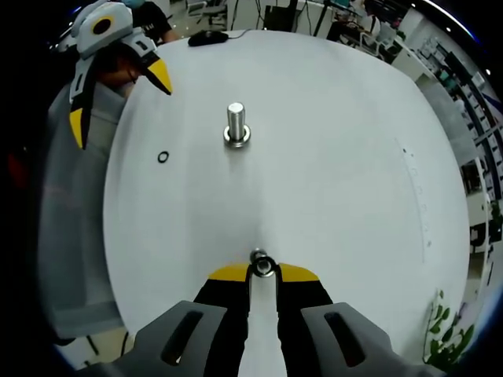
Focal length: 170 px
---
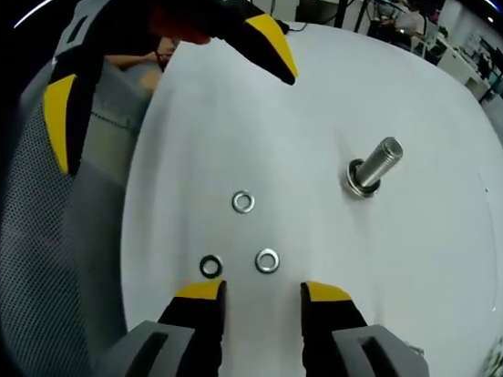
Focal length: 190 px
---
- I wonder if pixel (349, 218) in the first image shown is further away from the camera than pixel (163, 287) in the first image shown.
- Yes.
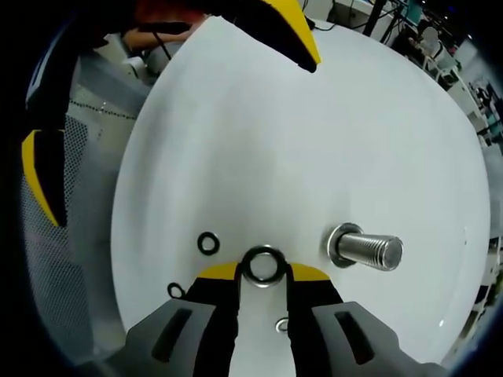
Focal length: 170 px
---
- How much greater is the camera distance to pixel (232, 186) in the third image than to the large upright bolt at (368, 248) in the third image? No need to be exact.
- 61 mm.
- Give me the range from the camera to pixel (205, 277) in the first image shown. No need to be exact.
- 173 mm.
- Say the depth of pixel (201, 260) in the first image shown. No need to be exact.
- 178 mm.
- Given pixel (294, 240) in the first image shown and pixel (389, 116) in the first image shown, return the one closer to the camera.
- Pixel (294, 240) in the first image shown.
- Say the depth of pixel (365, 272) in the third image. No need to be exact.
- 118 mm.
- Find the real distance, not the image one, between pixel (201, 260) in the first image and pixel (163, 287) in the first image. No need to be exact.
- 69 mm.
